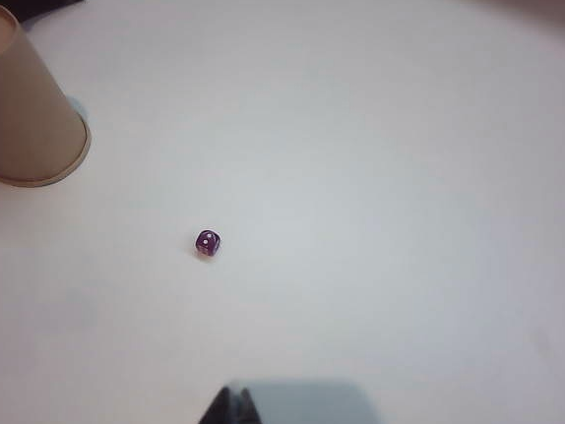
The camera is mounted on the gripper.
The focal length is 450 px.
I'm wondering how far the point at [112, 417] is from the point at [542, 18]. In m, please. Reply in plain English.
It's about 0.488 meters.
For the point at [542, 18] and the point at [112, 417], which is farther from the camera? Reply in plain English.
The point at [542, 18] is the more distant one.
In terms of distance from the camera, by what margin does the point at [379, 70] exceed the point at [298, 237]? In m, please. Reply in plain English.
by 0.081 meters
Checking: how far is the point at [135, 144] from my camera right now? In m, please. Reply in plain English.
Its depth is about 0.328 meters.
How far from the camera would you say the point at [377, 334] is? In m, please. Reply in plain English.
Depth: 0.273 meters.
